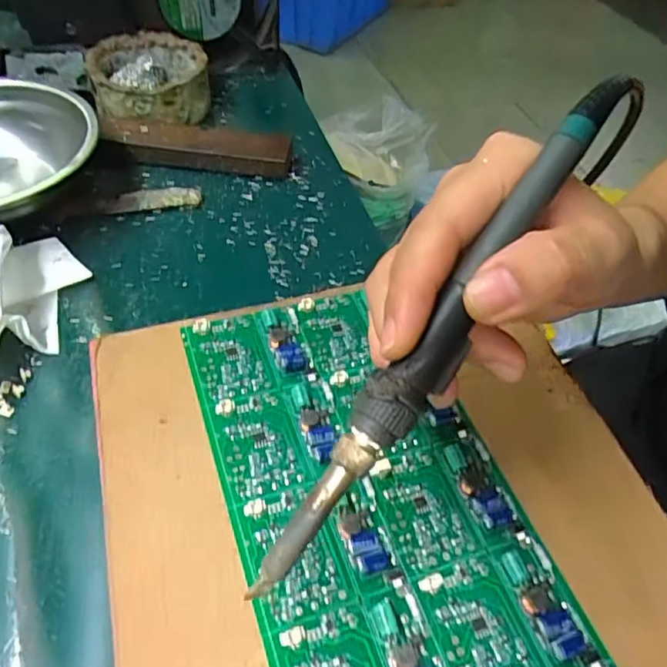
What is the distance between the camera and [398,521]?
0.215 meters

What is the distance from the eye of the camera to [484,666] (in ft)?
0.611

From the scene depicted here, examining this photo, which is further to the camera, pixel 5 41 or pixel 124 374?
pixel 5 41

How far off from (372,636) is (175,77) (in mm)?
448

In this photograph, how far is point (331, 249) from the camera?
35.1 centimetres

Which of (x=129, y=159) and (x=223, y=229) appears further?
(x=129, y=159)

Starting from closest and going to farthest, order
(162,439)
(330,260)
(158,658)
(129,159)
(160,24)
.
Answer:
1. (158,658)
2. (162,439)
3. (330,260)
4. (129,159)
5. (160,24)

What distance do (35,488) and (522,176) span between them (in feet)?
0.741

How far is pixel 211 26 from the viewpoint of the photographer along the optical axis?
48.7 centimetres

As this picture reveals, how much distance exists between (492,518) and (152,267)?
0.753 feet

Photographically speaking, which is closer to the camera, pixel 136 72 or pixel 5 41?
pixel 136 72

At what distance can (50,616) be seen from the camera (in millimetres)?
212

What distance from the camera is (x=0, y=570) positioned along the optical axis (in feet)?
0.722

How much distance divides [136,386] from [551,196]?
0.606 feet

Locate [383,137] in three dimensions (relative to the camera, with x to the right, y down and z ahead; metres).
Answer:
(0.074, -0.292, 0.862)

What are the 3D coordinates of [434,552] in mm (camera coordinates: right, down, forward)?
(36, 79, 208)

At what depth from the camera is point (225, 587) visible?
20.8 centimetres

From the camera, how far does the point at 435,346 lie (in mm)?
172

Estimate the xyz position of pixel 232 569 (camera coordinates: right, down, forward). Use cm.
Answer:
(-3.7, 8.6, 21.1)

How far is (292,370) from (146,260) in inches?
5.43

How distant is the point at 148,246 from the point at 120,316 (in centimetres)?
5.7

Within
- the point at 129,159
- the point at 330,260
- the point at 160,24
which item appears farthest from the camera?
the point at 160,24

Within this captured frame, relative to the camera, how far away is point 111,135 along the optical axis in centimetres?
39.5
